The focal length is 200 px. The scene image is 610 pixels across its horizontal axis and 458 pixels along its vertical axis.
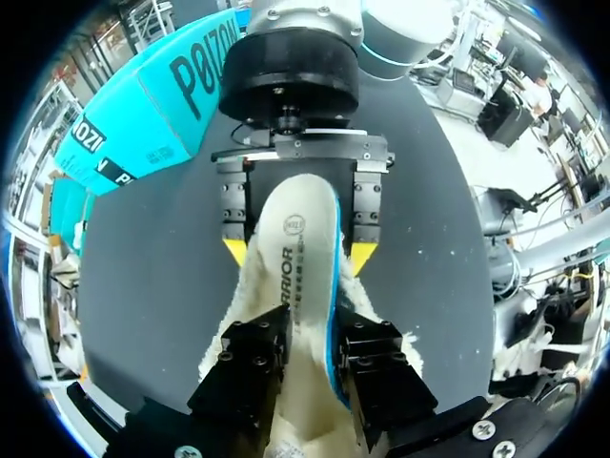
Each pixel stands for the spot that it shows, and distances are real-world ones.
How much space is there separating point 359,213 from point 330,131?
60mm

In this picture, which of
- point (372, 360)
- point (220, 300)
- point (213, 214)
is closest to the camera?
point (372, 360)

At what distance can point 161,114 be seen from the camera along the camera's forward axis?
14.5 cm

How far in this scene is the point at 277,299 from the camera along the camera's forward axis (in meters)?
0.118

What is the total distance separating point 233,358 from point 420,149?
294 mm

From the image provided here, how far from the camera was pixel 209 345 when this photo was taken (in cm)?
15.7

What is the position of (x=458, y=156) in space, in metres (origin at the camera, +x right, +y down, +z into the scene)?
(1.109, -0.575, 1.119)

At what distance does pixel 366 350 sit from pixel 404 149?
0.243 m

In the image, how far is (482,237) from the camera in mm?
189

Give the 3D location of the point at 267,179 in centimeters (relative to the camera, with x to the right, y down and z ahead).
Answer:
(-4.6, -5.9, 21.0)

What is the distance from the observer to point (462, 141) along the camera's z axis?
3.865ft

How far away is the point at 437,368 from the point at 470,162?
5.291 feet

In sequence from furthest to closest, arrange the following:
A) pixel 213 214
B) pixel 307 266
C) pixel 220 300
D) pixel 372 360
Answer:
pixel 213 214 → pixel 220 300 → pixel 307 266 → pixel 372 360

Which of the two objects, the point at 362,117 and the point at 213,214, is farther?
the point at 362,117

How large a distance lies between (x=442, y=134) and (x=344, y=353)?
0.336 meters

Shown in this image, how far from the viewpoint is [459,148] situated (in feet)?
3.770

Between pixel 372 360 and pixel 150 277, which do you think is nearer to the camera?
pixel 372 360

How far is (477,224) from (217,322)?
32.1 centimetres

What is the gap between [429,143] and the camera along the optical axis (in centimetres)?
23.2

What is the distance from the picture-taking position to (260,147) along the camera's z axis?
13.2cm

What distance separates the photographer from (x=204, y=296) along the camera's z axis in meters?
0.172

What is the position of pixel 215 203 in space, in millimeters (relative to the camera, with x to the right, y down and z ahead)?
(-103, -33, 203)
